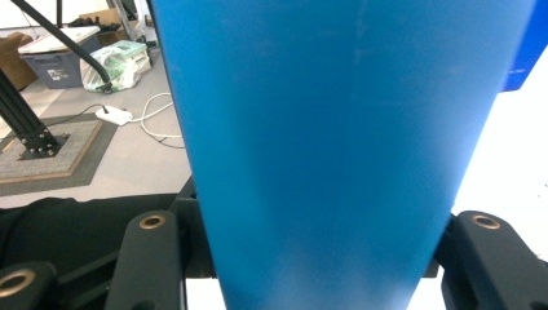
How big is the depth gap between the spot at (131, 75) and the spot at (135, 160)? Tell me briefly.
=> Close to 105 centimetres.
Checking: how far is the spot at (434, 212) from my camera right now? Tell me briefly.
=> 6 centimetres, roughly.
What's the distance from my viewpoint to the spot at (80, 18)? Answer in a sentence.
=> The camera is 332 centimetres from the spot at (80, 18).
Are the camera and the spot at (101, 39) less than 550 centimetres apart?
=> Yep
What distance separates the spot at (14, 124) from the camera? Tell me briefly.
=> 166 centimetres from the camera.
